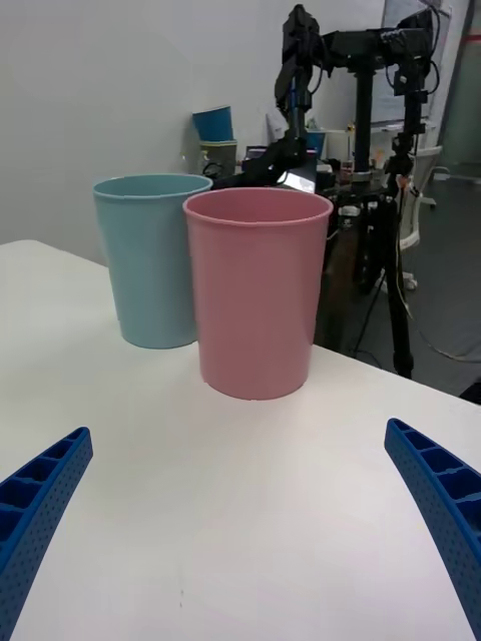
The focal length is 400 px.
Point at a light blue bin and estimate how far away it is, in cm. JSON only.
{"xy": [144, 232], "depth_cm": 49.1}
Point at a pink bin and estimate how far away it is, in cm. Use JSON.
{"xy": [258, 272], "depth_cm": 39.2}
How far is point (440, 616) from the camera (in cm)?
27.8
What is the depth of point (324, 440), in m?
0.426
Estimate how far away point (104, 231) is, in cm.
51.8
